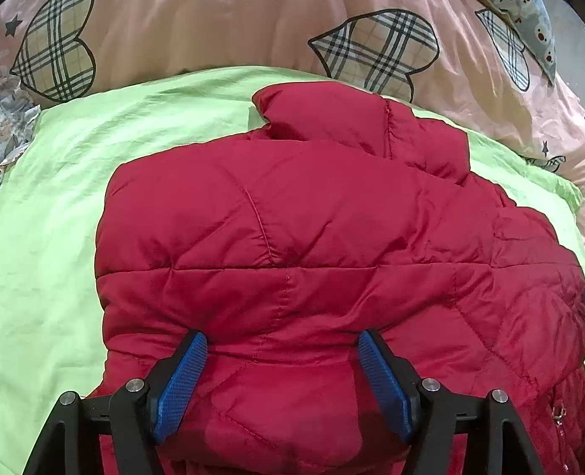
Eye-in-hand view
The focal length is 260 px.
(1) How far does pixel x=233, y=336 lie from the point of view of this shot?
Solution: 9.8 cm from the camera.
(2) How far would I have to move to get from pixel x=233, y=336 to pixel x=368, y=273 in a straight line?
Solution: 6.2 cm or so.
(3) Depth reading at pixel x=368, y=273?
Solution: 10.6 cm, roughly.
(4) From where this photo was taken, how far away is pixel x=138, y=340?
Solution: Close to 9.0 cm.
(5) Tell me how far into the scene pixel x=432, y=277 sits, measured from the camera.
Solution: 10.9 cm, roughly.
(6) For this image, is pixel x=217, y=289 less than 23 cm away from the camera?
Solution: Yes.
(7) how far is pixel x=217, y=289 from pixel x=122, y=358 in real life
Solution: That's roughly 5.6 cm.
